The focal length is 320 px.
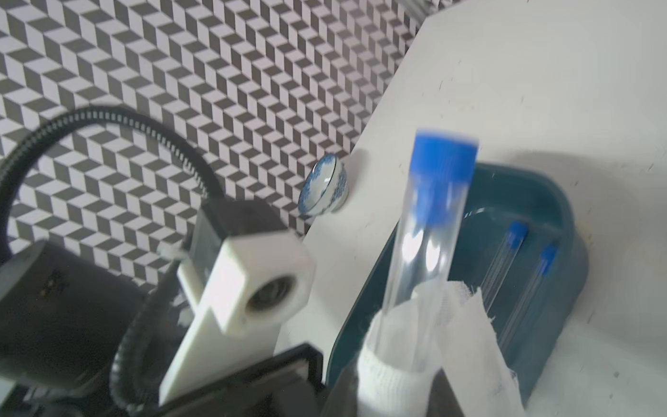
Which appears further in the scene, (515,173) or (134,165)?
(134,165)

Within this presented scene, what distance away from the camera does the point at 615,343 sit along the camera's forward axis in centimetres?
18.7

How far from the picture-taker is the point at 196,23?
1.817ft

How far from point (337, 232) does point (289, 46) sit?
344 millimetres

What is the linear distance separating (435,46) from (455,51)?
2.88 inches

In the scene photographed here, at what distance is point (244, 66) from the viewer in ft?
1.95

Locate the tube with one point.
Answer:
(423, 242)

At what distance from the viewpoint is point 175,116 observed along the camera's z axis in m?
0.58

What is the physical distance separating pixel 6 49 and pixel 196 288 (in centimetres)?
57.7

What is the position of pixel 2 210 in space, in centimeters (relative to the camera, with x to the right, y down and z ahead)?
(-15.0, 0.0, 16.5)

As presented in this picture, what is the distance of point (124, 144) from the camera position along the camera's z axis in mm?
564

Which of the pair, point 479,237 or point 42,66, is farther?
point 42,66

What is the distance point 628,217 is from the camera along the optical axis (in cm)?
20.9

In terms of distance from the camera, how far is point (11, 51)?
489 mm

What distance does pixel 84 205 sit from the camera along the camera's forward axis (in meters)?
0.57

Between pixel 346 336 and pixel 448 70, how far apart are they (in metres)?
0.41

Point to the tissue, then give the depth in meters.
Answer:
[385, 375], 0.075 meters

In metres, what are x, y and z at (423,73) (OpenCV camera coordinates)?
(0.164, -0.224, 0.548)

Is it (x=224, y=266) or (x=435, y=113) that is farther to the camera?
(x=435, y=113)
